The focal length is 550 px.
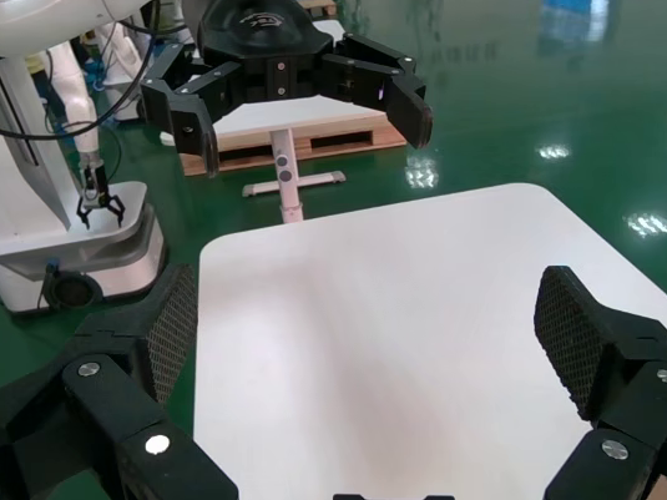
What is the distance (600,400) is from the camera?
11.9 centimetres

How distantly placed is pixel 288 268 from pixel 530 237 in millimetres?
369

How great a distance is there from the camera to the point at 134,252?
92.2cm

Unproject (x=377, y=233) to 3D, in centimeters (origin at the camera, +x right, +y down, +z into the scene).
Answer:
(6.8, -2.5, 85.0)

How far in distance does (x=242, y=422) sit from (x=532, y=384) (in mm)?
311

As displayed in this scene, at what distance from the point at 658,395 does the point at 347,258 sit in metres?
0.705

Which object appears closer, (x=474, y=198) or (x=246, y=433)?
(x=246, y=433)

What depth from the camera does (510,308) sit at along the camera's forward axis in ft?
2.252

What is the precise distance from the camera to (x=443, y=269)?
763 millimetres

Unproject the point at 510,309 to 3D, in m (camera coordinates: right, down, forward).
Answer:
(0.224, 0.076, 0.686)

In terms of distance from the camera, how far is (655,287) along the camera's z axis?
708 millimetres

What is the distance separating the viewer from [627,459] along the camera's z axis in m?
0.078

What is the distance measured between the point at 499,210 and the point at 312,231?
311 millimetres

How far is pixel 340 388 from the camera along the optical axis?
0.590 meters

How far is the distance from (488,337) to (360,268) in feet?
0.679

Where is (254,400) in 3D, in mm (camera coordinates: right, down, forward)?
(-83, 161, 580)

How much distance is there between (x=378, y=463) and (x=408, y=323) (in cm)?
20.3

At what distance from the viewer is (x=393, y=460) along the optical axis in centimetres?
51.2

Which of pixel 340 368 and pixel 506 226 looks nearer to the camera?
pixel 340 368

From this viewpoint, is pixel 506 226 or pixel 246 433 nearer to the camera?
pixel 246 433

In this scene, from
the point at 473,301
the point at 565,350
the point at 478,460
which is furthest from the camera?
the point at 473,301

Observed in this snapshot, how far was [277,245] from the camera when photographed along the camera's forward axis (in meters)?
0.832

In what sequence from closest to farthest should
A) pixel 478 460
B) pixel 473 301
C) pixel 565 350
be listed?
1. pixel 565 350
2. pixel 478 460
3. pixel 473 301
